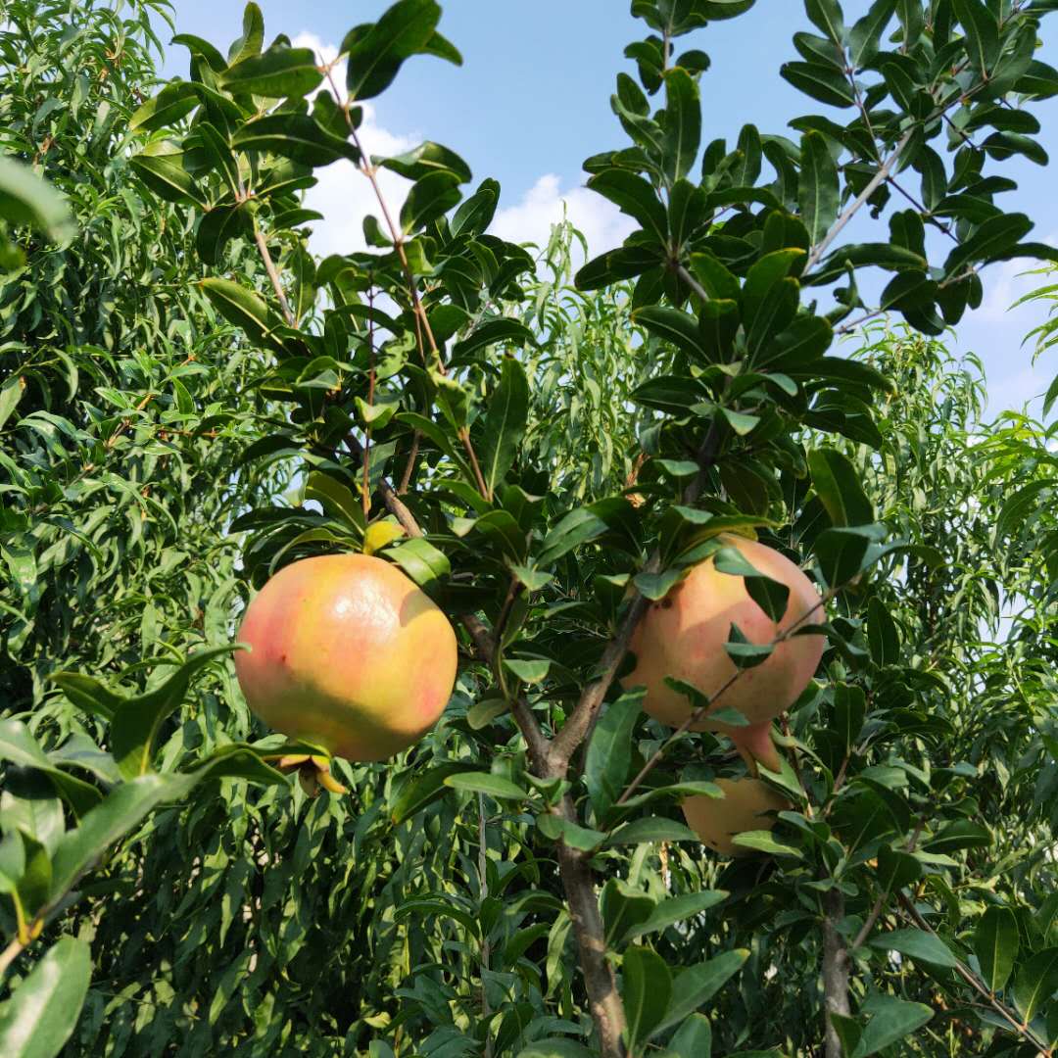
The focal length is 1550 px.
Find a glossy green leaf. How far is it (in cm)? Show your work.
Position in the image: (818, 186)
Edges: (815, 132), (820, 241)
Apparent size = √((820 - 815)² + (241 - 132)²) = 109 px
Real size ≈ 4.8 cm
Distance from the camera = focal length · real size / apparent size = 1550 · 4.8 / 109 = 68.3 cm
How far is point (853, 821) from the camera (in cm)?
74.8
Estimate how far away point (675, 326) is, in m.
0.648
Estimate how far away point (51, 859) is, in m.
0.463
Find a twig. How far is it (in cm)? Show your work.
Position in the image: (409, 273)
Edges: (330, 70), (489, 499)
Apparent size = √((489 - 330)² + (499 - 70)²) = 458 px
Real size ≈ 19.2 cm
Distance from the camera = focal length · real size / apparent size = 1550 · 19.2 / 458 = 65.0 cm
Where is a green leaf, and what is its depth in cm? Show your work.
Position in the image: (113, 824)
Edges: (52, 875), (195, 774)
Apparent size = √((195 - 52)² + (875 - 774)²) = 175 px
Real size ≈ 5.2 cm
Distance from the camera = focal length · real size / apparent size = 1550 · 5.2 / 175 = 46.1 cm
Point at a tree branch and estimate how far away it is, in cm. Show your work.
Position in the image: (858, 202)
Edges: (803, 273), (914, 127)
Apparent size = √((914 - 803)² + (273 - 127)²) = 183 px
Real size ≈ 8.3 cm
Distance from the camera = focal length · real size / apparent size = 1550 · 8.3 / 183 = 70.3 cm
